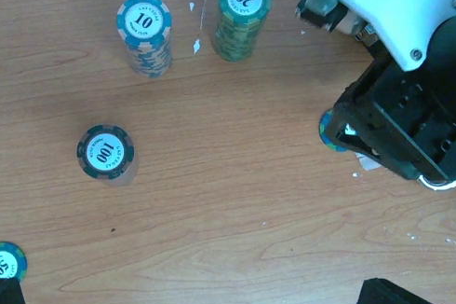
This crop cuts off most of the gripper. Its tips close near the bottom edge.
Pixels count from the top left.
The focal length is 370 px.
The blue chip at (2, 260), relative to the gripper: left side or right side?
Answer:
left
how far do the fingers have to go forward to get to the blue chip at (2, 260)
(in inches) Just the number.
Answer:
6.7
